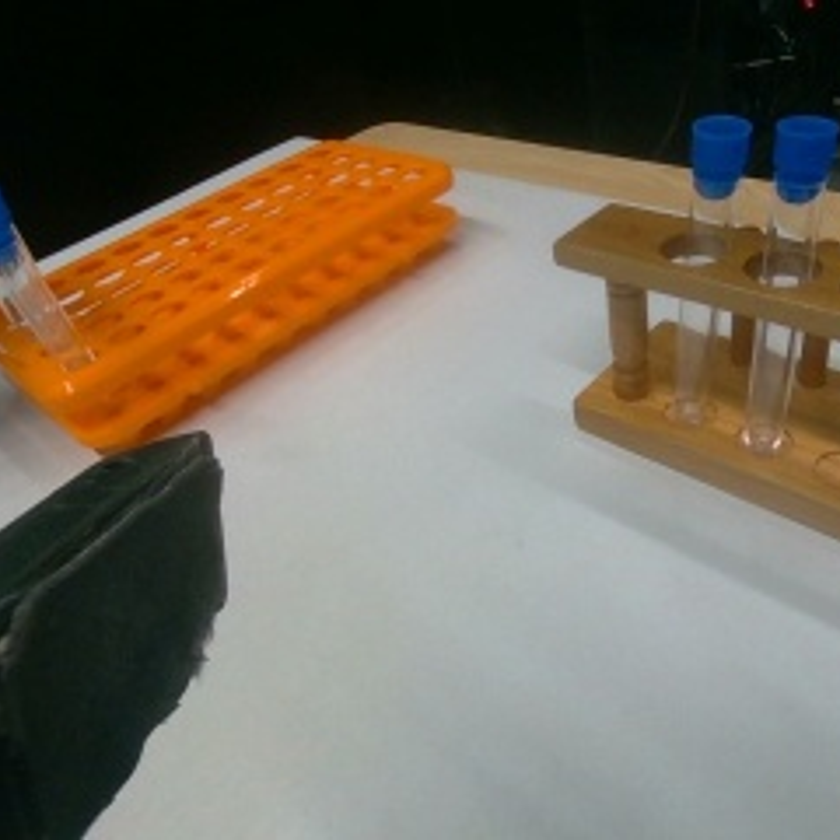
Quick check: how far is the test tube at [806, 141] from the blue cap at [719, 131]? Give it in inches. Roughly is fine. Answer in JSON.
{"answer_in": 1}

How far off is the blue cap at [719, 131] from whoever took this picture? Give it in inches. Roughly is fine. Answer in JSON.
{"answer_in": 9}

What does the blue cap at [719, 131] measure lengthwise? Give it in inches. Roughly is fine. Answer in JSON.
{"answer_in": 1}

Would you say the orange rack at [197, 299] or the test tube at [806, 141] is farther from the camera? Answer in JSON.
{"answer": "orange rack"}

